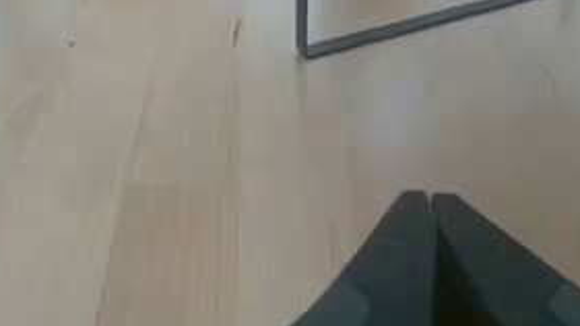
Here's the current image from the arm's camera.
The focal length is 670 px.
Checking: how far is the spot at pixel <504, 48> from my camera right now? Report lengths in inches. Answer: That's 14.2 inches.
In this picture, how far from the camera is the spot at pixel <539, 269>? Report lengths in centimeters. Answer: Around 7.5 centimeters.
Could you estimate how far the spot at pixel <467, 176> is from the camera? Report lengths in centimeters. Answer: Somewhere near 28.7 centimeters.
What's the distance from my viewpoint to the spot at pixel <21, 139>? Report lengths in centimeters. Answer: Looks like 31.3 centimeters.
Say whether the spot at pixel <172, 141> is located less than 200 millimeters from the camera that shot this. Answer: no
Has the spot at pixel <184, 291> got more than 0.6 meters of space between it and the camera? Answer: no
